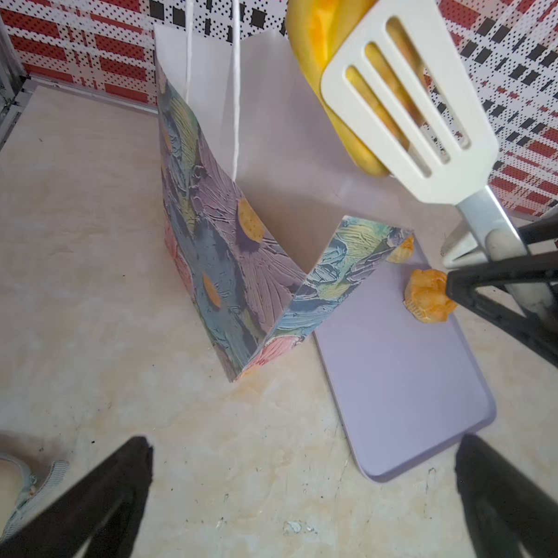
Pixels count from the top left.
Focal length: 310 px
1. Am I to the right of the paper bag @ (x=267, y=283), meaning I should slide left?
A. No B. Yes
B
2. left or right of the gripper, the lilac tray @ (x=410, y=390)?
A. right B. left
A
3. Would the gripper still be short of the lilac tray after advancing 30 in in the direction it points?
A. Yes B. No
B
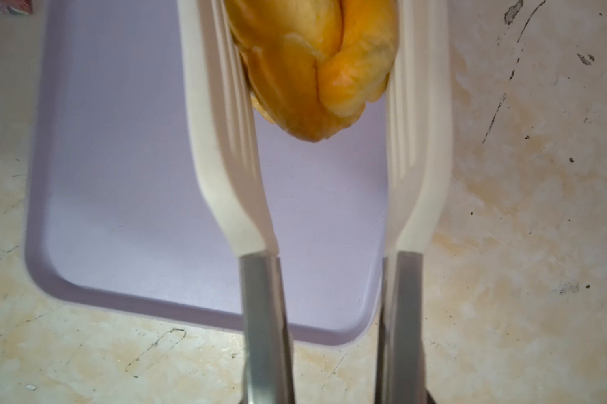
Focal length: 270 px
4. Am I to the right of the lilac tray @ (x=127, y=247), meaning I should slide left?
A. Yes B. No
A
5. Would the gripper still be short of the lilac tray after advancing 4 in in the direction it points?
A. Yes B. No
A
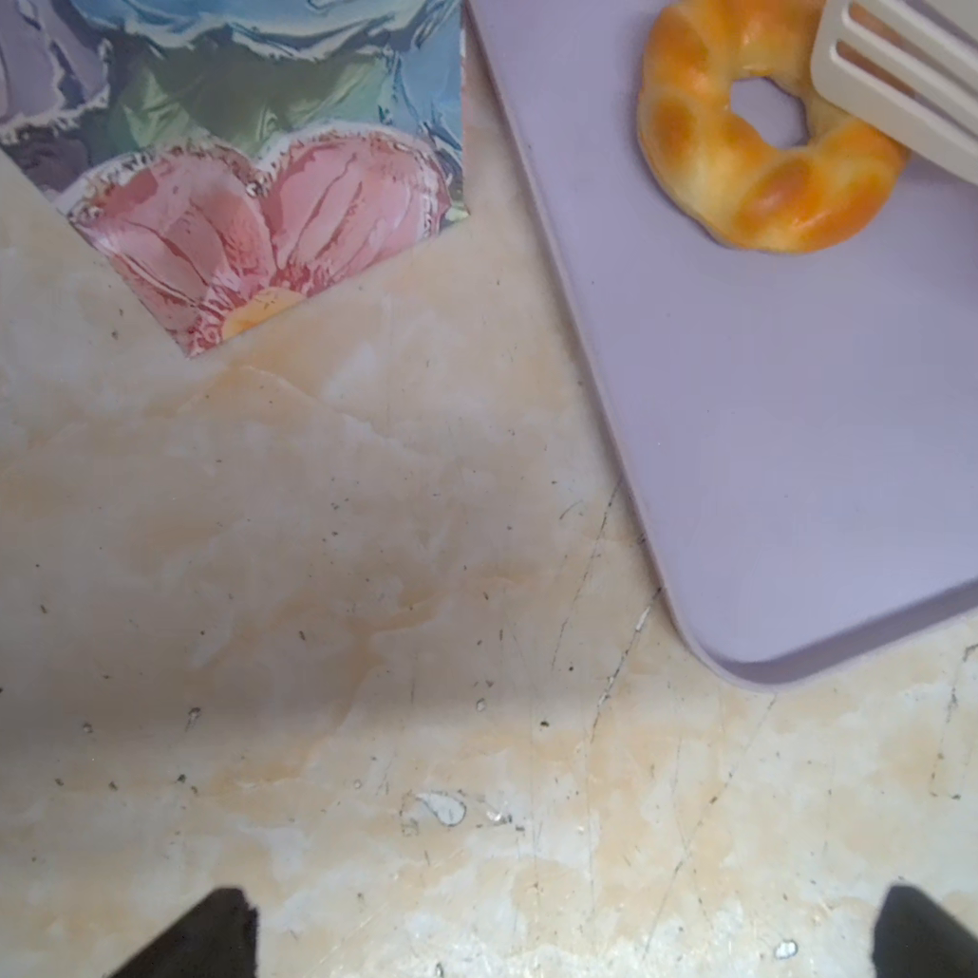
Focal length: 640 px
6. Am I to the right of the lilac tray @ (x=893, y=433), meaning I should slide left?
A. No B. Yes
A
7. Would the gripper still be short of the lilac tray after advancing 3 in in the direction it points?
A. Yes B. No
A
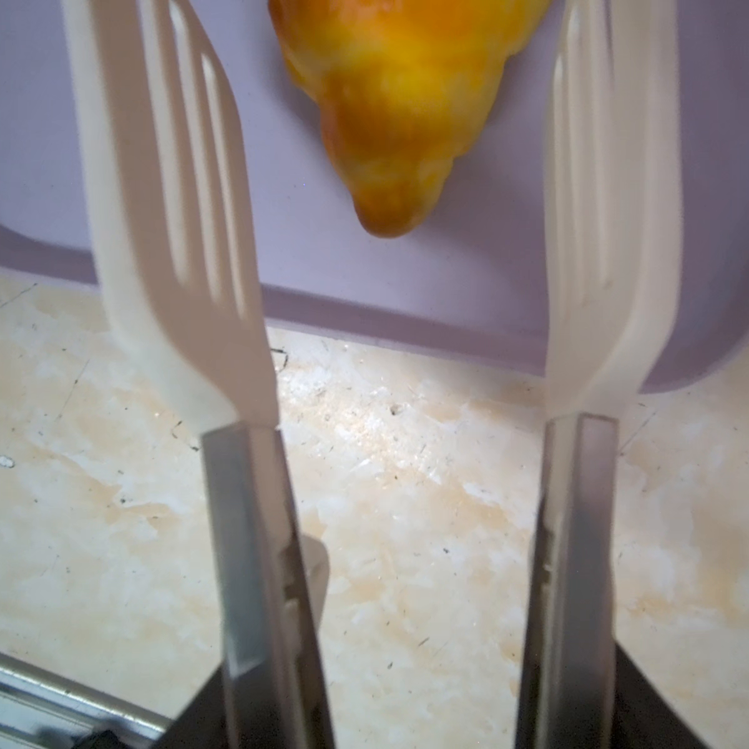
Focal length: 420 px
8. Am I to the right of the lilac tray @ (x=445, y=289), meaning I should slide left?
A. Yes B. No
B
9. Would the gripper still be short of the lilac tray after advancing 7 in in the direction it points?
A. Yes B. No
B
